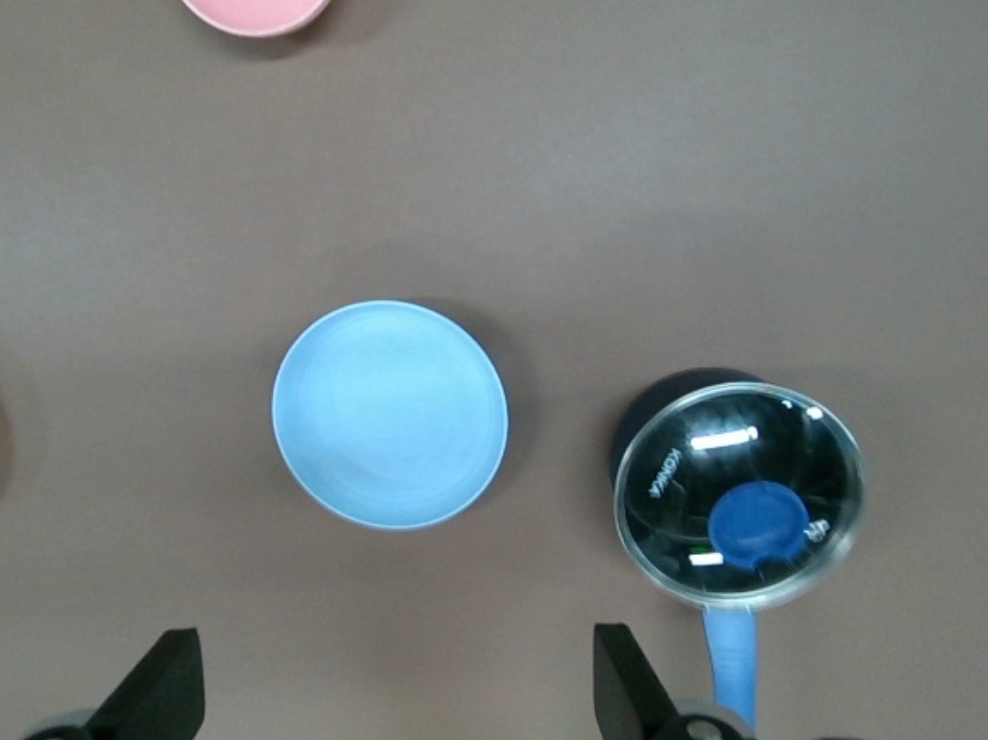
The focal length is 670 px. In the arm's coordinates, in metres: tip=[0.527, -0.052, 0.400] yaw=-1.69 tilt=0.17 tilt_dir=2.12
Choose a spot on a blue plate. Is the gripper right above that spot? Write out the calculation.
Blue plate: pixel (390, 402)
Spot straight below the gripper: (488, 366)
Offset right in the image ~ -0.084 m
Offset up in the image ~ -0.037 m
Image right, in the arm's axes = (cos(yaw), sin(yaw)) = (cos(-1.69), sin(-1.69)) = (-0.119, -0.993)
Image up, in the arm's axes = (-sin(yaw), cos(yaw)) = (0.993, -0.119)
Move = offset right * image right + offset up * image up = -0.084 * (-0.119, -0.993) + (-0.037) * (0.993, -0.119) = (-0.027, 0.088) m
Goal = tip + move = (0.527, -0.052) + (-0.027, 0.088) = (0.500, 0.036) m
Distance to move = sqrt((-0.027)**2 + 0.088**2) = 0.092 m
Lined up (within 0.02 m)? 0.092 >= 0.02, so no
